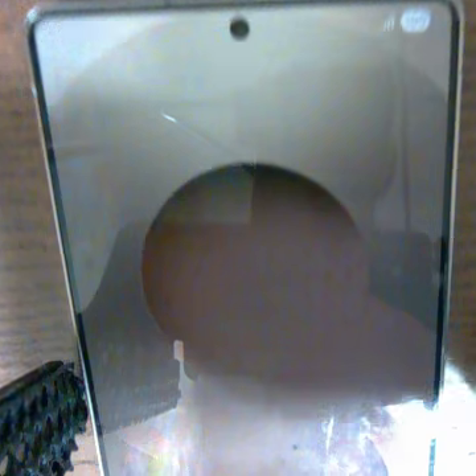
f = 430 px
Relative to the gripper's fingertips, the phone at (x=250, y=198) is positioned 8 mm to the left, 43 mm up and 5 mm forward.
